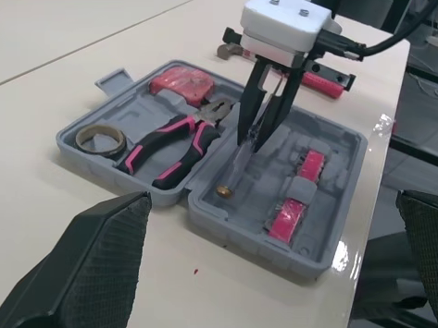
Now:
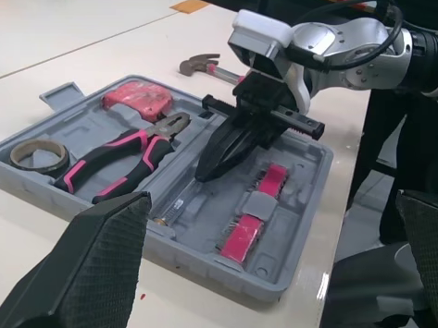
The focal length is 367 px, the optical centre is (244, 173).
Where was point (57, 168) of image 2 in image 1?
[117, 152]
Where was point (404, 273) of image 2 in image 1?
hidden
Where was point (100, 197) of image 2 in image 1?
[159, 180]
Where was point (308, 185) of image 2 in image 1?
[345, 171]
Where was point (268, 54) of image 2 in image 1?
moved
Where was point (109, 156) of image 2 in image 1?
[162, 141]
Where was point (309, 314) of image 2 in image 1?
[347, 291]
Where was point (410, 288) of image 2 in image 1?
hidden
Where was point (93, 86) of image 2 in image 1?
[138, 70]
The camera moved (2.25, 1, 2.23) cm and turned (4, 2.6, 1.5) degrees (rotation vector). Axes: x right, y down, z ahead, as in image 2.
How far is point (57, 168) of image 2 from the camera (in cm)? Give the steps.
Same point in image 1: (117, 152)
Lens distortion: small
Corrected for the turn = (117, 152) rotated by (-4, -2.6, -1.5) degrees = (98, 181)
Disparity in x = 98 - 57 = 41 px
Pixels from centre = 98 - 244 = -146 px
Depth = (focal length * move right - pixels from centre * move ahead) / disparity = (367 * 2.25 - (-146) * 2.23) / 41 = (825.75 - (-325.58)) / 41 = 1151.33 / 41 = 28.1 cm
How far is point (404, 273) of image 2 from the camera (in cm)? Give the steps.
Same point in image 1: hidden, so can't triangulate
Depth by eye ≈ 39.5 cm
